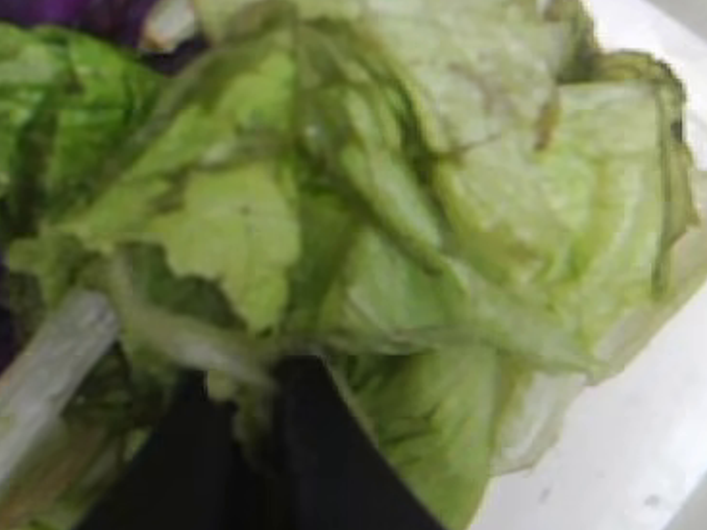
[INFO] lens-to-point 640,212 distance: 0.131 meters
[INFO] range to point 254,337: 0.109 meters
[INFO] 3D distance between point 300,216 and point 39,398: 0.041 meters
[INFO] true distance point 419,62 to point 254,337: 0.038 meters
